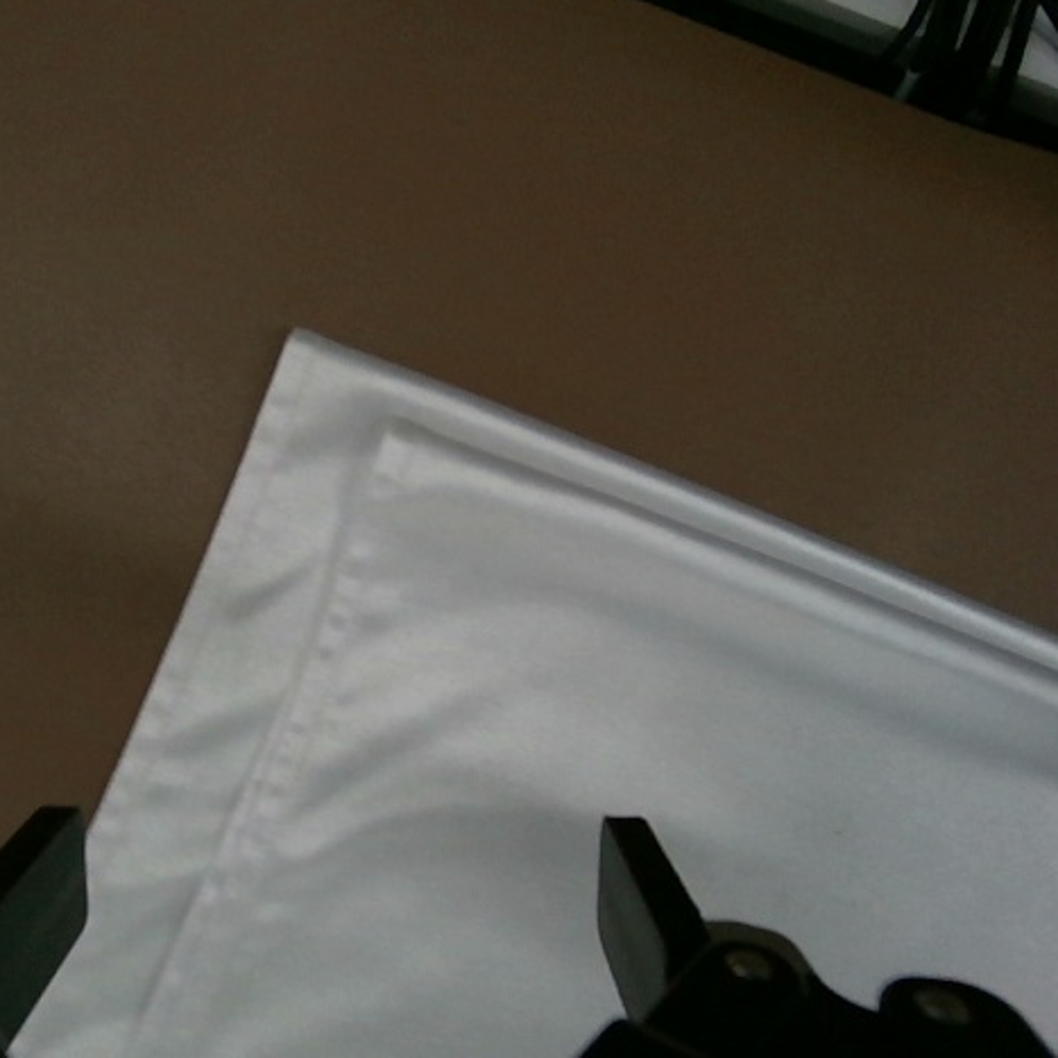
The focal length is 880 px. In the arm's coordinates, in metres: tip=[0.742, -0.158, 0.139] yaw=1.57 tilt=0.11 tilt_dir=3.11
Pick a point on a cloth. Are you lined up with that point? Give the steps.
Cloth: at (470, 637)
Going straight down, the gripper lands at: (369, 713)
Gap right in the picture ≈ 0.035 m
Gap up in the picture ≈ 0.025 m
Picture right, in the arm's axes = (cos(yaw), sin(yaw)) = (cos(1.57), sin(1.57)) = (0.001, 1.000)
Picture up, in the arm's axes = (-sin(yaw), cos(yaw)) = (-1.000, 0.001)
Move = gap right × picture right + gap up × picture up = 0.035 × (0.001, 1.000) + 0.025 × (-1.000, 0.001) = (-0.025, 0.035) m
New position = tip + move = (0.742, -0.158) + (-0.025, 0.035) = (0.717, -0.123) m
Length of the move = √((-0.025)² + 0.035²) = 0.043 m
Lined up (within 0.02 m)? 0.043 ≥ 0.02, so no
